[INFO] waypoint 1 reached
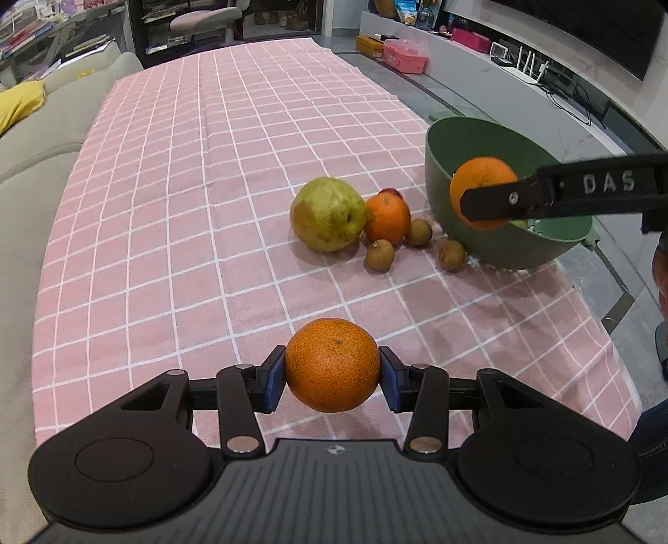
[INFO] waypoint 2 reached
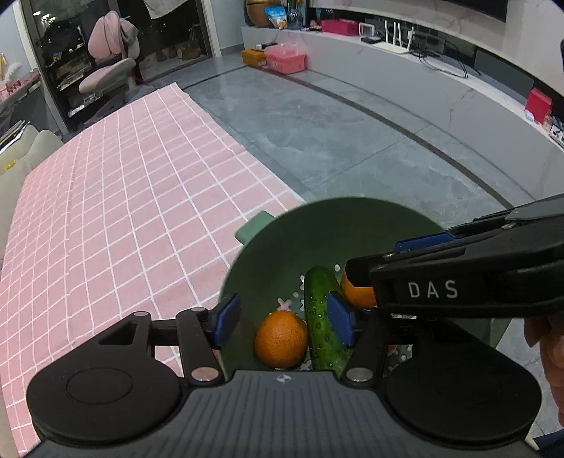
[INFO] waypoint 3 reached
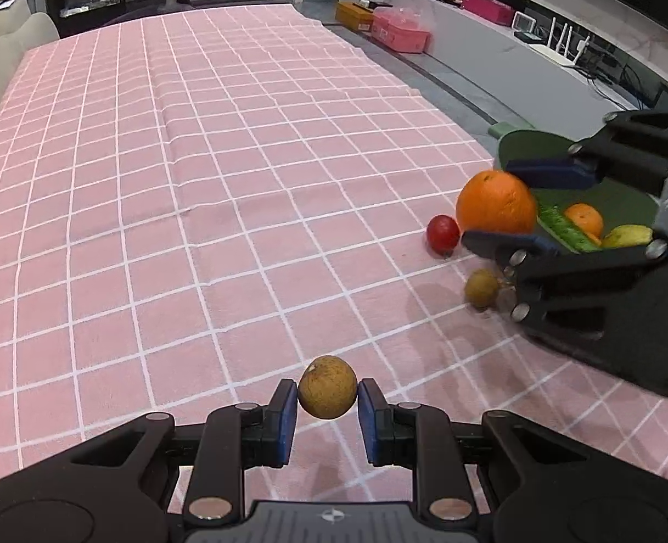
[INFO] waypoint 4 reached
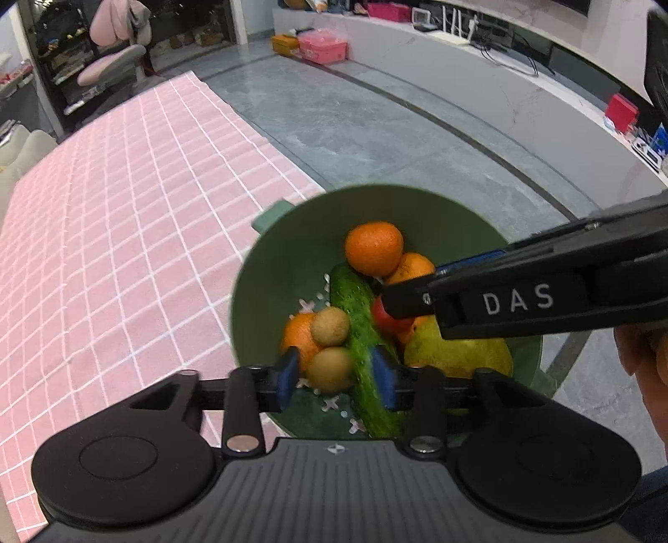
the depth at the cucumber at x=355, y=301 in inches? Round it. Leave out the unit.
9

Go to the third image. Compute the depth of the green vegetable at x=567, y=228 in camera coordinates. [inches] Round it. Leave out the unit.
11

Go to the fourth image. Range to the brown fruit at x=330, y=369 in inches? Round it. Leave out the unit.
7

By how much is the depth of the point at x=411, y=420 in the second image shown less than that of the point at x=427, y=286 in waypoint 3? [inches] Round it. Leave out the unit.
10

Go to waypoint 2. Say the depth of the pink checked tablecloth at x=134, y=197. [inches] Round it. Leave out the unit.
15

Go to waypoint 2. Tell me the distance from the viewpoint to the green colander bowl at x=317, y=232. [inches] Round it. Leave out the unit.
9

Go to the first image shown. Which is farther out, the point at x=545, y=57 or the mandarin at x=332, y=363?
point at x=545, y=57

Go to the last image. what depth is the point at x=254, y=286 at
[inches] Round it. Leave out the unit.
8

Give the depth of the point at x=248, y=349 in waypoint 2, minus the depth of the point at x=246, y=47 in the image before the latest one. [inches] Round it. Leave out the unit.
-16

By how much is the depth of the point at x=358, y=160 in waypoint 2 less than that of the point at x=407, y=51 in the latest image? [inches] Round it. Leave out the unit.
11

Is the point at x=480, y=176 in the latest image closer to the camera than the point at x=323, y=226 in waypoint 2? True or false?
false

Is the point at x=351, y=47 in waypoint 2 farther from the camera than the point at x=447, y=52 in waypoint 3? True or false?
false

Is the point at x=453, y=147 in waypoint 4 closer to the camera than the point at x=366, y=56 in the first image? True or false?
true

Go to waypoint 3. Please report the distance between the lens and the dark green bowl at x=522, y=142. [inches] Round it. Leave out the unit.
13

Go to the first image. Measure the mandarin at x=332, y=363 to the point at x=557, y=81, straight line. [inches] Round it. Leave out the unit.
74

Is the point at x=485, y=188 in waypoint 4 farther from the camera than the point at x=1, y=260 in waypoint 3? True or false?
true

